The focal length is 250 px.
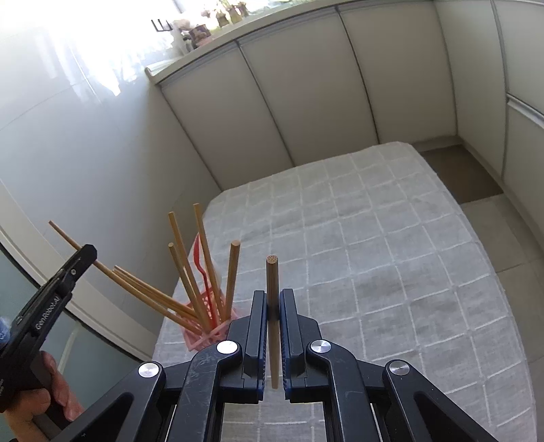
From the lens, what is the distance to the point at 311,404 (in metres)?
0.261

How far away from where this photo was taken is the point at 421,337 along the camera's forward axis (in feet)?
0.867

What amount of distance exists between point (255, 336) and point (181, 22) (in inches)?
64.30

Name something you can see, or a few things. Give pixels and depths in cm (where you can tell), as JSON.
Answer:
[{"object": "red plastic utensil", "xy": [197, 253]}, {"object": "white grid", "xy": [391, 237], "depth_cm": 40.0}, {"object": "pink perforated plastic holder", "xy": [209, 337]}]

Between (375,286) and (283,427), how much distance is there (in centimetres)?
24.0

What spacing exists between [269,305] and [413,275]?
0.318 meters

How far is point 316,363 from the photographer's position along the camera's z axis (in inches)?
2.40

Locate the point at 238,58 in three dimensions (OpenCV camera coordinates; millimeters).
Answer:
(-129, -657, 813)

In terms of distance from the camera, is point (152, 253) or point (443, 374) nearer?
point (443, 374)

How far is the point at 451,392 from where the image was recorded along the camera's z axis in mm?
194

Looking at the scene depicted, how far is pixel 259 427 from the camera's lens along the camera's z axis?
0.256m

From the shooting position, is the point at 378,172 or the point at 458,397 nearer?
the point at 458,397

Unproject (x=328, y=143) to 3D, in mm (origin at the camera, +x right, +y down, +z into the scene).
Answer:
(246, -368, 1046)

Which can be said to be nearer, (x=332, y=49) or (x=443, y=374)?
(x=443, y=374)

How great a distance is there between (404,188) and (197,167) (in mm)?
882

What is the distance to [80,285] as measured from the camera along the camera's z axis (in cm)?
38.9

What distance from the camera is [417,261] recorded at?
1.128ft

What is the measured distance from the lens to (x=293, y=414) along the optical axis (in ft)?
0.844
